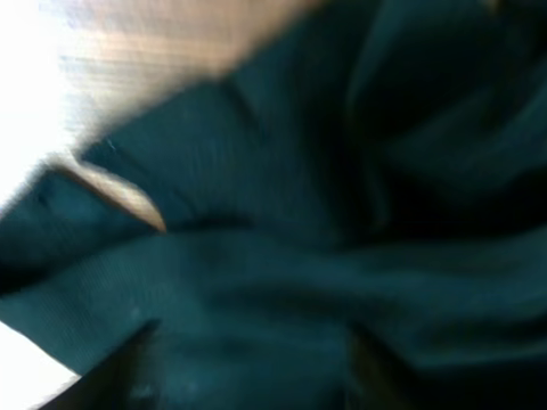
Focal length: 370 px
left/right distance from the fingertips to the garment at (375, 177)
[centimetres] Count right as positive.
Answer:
4.4
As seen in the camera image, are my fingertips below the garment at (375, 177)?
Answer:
yes
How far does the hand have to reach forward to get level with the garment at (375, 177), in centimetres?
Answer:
5.6
